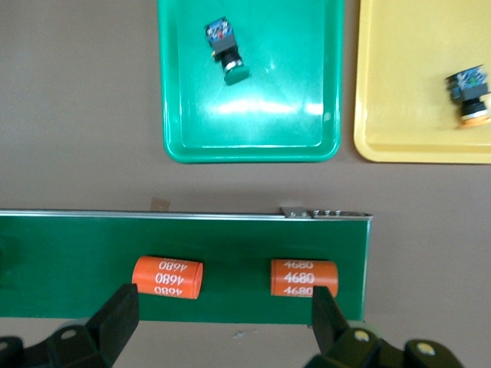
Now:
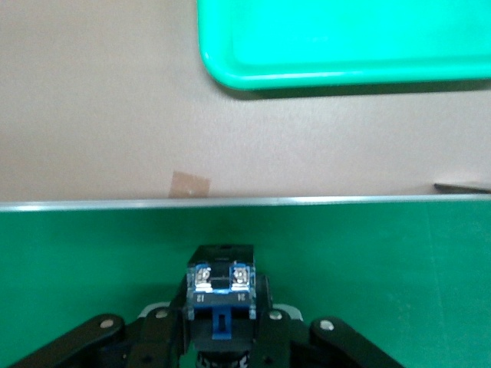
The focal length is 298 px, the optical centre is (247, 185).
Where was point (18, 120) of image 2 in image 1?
[76, 169]
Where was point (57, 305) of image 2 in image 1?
[99, 256]
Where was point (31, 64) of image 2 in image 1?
[84, 142]
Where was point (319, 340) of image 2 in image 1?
on the gripper
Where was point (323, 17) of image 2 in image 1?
[225, 126]
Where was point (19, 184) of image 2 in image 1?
[75, 200]
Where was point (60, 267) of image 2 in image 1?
[101, 241]
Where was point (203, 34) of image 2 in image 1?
[165, 138]
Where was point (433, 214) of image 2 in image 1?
[251, 226]
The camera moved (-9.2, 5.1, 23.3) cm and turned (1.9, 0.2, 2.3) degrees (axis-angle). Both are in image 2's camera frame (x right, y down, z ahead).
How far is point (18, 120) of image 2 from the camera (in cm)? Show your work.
In image 1: (76, 169)
Lens distortion: small
Without the rotation = (76, 169) rotated by (-1.9, -0.2, -2.3) degrees = (74, 186)
Shift in y = 186 - 120 = 66 px
Pixels from centre = 186 - 185 = 1 px
Depth = (focal length · move down - pixels from centre · move ahead) / shift = (298 · 5.1 - 1 · 23.3) / 66 = (1519.8 - 23.3) / 66 = 1496.5 / 66 = 22.7 cm
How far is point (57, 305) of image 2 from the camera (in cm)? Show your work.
In image 1: (99, 256)
Lens distortion: small
Without the rotation = (99, 256) rotated by (-1.9, -0.2, -2.3) degrees = (100, 273)
Shift in x = 100 - 57 = 43 px
Pixels from centre = 100 - 247 = -147 px
Depth = (focal length · move right - pixels from centre · move ahead) / shift = (298 · (-9.2) - (-147) · 23.3) / 43 = (-2741.6 - (-3425.1)) / 43 = 683.5 / 43 = 15.9 cm
